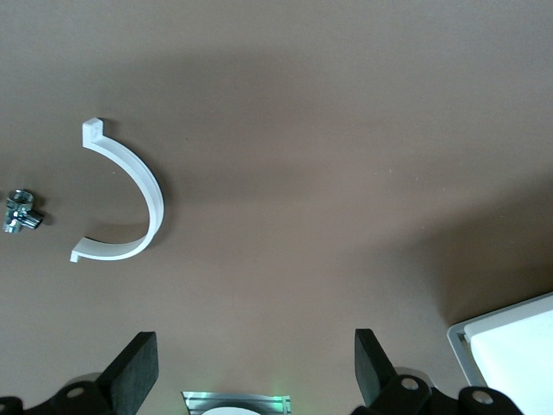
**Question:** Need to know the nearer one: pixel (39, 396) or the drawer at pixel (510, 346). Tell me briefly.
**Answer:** Pretty sure it's the drawer at pixel (510, 346).

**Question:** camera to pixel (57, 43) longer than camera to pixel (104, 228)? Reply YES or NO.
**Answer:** NO

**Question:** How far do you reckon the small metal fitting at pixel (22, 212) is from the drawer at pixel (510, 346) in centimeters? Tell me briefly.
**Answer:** That's roughly 63.1 centimeters.

